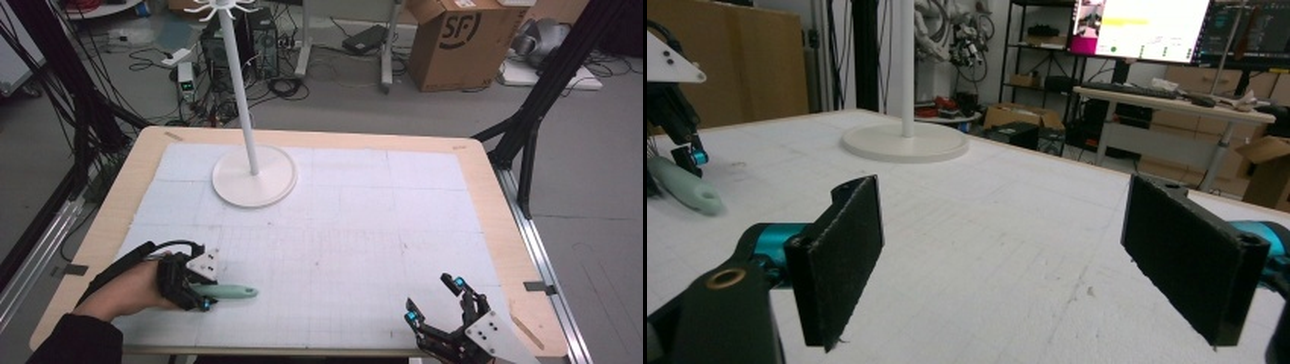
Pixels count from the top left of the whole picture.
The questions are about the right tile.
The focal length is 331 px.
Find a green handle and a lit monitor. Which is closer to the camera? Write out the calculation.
Green handle: at (685, 188), depth ≈ 30.7 cm
Lit monitor: at (1145, 26), depth ≈ 159.8 cm
Comparison: 30.7 < 159.8
Answer: green handle
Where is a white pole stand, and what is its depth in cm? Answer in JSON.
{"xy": [905, 140], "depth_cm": 54.0}
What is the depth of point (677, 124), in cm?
34.3
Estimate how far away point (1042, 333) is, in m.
0.209
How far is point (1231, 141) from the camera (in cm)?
224.9
